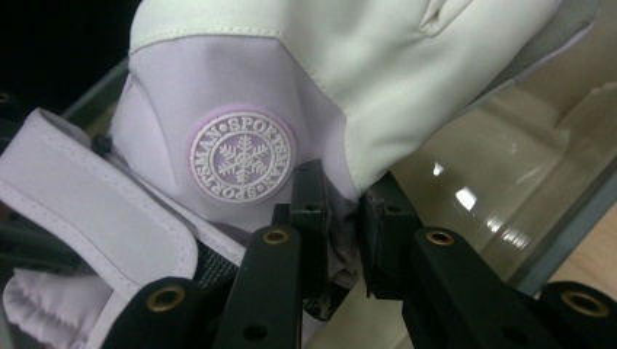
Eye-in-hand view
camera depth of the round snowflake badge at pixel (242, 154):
86 millimeters
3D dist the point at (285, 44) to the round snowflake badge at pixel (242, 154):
30 millimeters
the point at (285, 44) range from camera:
77 millimeters
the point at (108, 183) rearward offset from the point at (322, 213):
26 millimeters
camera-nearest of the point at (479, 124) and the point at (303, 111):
The point at (303, 111)
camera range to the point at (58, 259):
108 millimeters
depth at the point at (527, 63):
83 millimeters
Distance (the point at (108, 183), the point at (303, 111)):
66 millimeters
